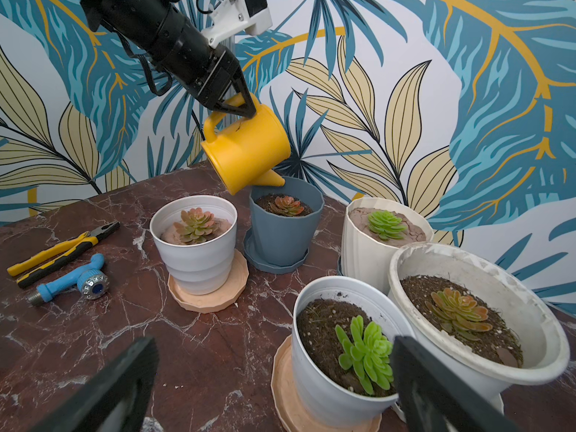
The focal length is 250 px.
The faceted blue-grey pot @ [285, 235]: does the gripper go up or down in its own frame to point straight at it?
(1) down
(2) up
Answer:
(1)
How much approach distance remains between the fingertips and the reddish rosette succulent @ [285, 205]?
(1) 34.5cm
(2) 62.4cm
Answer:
(1)
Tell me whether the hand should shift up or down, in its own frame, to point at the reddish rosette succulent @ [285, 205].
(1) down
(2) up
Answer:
(1)
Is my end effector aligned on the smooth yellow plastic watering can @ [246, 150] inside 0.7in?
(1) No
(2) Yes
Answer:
(1)
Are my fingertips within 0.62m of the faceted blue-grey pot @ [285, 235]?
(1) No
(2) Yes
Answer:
(2)
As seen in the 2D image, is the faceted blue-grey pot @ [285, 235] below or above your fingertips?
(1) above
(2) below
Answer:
(1)
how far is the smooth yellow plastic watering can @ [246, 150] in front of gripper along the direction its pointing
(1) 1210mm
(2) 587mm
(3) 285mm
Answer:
(3)
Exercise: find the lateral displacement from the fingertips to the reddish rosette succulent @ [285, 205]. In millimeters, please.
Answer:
right by 18mm
